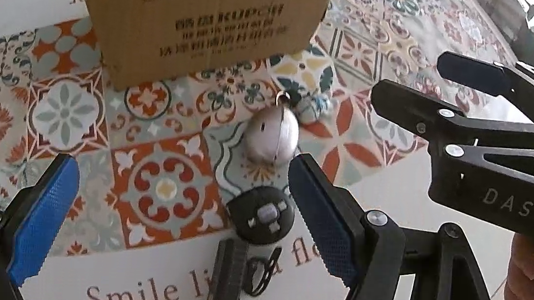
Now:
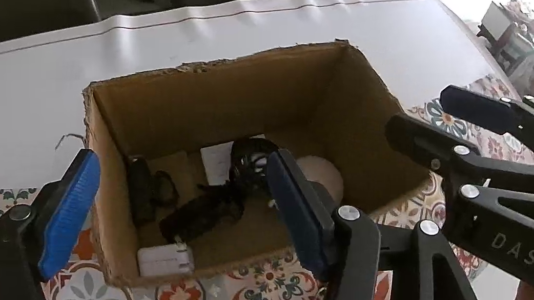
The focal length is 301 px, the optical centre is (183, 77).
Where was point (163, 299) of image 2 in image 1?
[131, 100]
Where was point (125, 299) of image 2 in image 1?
[97, 104]
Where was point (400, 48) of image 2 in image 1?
out of view
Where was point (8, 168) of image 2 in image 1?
[2, 23]
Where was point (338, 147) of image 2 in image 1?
out of view
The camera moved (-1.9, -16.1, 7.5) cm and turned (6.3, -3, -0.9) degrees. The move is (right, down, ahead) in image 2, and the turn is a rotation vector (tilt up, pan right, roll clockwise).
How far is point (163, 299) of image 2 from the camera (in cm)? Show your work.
In image 1: (131, 100)
Lens distortion: too large to triangulate
Estimated depth ≈ 23.6 cm
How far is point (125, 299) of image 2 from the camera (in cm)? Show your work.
In image 1: (97, 104)
Lens distortion: too large to triangulate
Estimated depth ≈ 23.6 cm
